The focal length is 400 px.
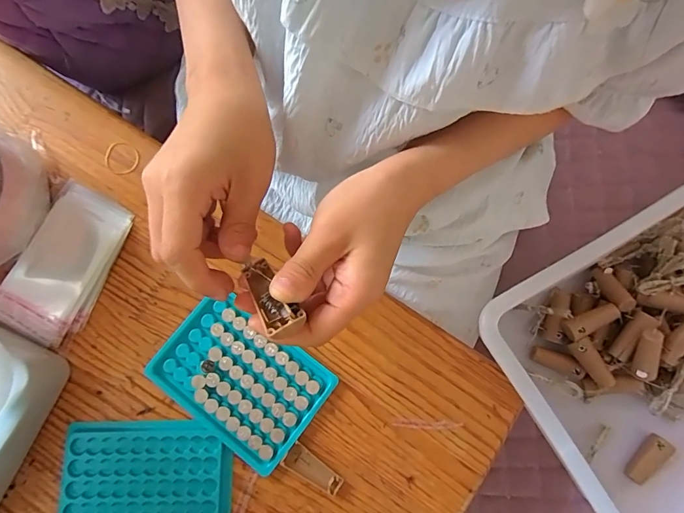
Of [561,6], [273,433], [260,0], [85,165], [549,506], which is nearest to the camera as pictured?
[561,6]

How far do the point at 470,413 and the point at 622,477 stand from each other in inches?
7.97

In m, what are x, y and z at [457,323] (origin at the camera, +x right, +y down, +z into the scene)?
(0.117, 0.068, 0.408)

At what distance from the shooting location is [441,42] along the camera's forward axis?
0.202 metres

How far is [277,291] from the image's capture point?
0.205 meters

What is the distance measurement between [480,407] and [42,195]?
410 mm

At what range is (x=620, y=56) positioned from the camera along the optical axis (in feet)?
0.691

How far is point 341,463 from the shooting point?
1.078 ft

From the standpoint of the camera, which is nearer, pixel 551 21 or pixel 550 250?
pixel 551 21

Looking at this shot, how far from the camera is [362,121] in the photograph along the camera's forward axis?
24.2 cm

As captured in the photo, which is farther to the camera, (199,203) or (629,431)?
(629,431)

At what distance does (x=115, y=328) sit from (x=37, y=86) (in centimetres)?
24.3

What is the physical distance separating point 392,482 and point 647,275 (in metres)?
0.326

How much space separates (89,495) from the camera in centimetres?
31.2

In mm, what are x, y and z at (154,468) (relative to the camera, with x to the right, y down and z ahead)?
(-148, 167, 317)

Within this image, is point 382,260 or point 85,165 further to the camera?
point 85,165

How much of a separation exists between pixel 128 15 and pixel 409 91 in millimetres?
325

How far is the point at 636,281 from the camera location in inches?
16.23

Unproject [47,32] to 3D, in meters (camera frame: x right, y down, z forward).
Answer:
(-0.271, -0.206, 0.369)

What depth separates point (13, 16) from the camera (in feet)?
1.133

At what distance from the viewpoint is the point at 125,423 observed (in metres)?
0.326

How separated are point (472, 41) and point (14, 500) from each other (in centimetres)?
45.2

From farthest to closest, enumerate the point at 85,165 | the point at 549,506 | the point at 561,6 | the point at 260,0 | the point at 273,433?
the point at 549,506
the point at 85,165
the point at 273,433
the point at 260,0
the point at 561,6
